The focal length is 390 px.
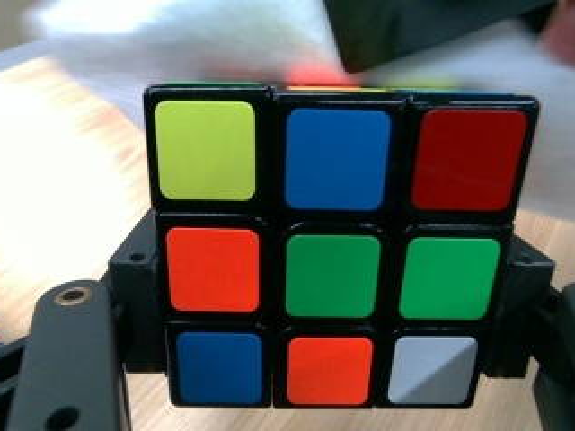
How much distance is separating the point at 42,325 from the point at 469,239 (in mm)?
73

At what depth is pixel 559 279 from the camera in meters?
0.206

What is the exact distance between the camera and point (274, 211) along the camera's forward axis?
6.8 cm

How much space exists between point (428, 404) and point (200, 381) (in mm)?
46

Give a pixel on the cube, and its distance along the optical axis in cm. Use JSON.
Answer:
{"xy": [338, 243], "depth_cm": 6.9}

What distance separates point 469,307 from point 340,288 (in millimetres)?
24

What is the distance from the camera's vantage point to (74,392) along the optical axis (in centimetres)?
4.8

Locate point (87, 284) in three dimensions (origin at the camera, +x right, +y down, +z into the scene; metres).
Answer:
(-0.038, 0.013, 0.071)

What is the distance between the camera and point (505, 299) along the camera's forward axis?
0.243 ft

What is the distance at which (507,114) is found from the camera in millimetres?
63

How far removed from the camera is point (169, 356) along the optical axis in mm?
75

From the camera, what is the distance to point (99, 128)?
320 mm

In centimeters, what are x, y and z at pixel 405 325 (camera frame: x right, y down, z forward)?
(2.2, 2.1, 7.4)

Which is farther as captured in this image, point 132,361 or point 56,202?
point 56,202

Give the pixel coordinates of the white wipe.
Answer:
(185, 42)

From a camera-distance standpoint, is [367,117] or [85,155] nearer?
[367,117]

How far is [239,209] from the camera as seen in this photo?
0.068m
